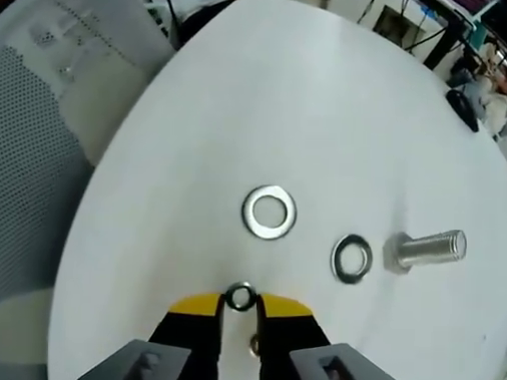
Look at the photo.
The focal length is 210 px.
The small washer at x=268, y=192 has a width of 3.5 cm.
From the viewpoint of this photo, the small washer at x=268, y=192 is 13.9 cm away.
